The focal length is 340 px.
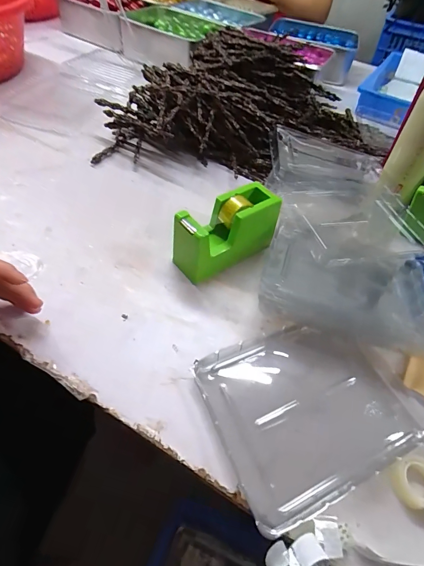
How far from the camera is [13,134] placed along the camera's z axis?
0.579 metres

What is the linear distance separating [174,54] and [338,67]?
43.1 cm

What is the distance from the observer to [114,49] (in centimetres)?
80.8

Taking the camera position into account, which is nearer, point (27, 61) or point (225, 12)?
point (27, 61)

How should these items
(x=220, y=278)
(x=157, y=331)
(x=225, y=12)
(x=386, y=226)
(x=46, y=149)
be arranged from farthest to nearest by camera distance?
(x=225, y=12)
(x=46, y=149)
(x=386, y=226)
(x=220, y=278)
(x=157, y=331)

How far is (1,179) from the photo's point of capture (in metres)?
0.517

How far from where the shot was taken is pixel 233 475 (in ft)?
0.935

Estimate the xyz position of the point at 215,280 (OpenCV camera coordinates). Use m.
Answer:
(0.005, -0.003, 0.417)

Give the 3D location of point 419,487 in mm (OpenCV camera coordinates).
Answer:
(175, 171, 291)

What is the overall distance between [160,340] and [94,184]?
0.292 metres

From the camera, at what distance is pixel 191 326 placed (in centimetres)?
37.6

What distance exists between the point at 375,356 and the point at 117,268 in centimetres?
30.6

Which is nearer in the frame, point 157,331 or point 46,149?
point 157,331

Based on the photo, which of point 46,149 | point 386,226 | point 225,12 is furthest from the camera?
point 225,12

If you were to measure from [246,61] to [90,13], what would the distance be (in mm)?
524

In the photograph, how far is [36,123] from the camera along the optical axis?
59.5 centimetres

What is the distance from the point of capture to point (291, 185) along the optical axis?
0.475 metres

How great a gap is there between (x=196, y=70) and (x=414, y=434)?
1.930ft

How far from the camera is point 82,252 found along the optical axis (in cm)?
42.9

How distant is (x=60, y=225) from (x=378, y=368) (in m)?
0.419

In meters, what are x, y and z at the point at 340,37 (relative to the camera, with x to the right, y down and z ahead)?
(0.348, -0.667, 0.887)

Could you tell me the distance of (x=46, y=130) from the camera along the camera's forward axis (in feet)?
1.928
